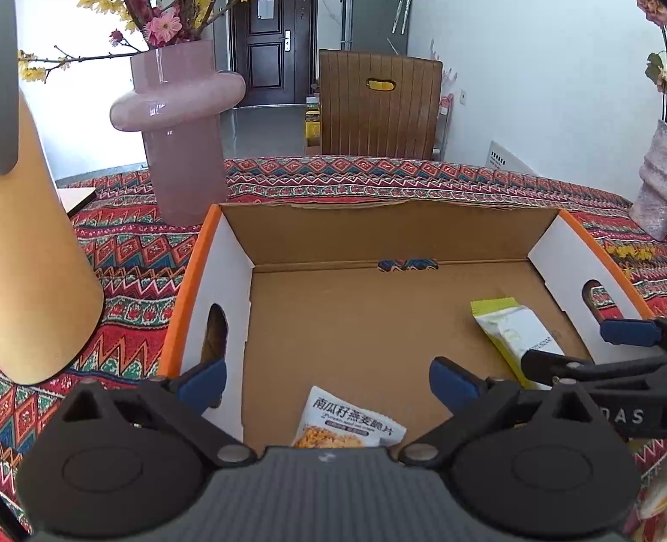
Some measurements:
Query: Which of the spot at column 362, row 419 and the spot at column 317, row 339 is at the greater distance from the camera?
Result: the spot at column 317, row 339
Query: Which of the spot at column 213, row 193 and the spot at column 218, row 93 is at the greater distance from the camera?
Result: the spot at column 213, row 193
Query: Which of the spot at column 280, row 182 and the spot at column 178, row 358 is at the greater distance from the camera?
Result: the spot at column 280, row 182
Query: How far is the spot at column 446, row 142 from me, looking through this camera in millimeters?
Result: 1826 millimetres
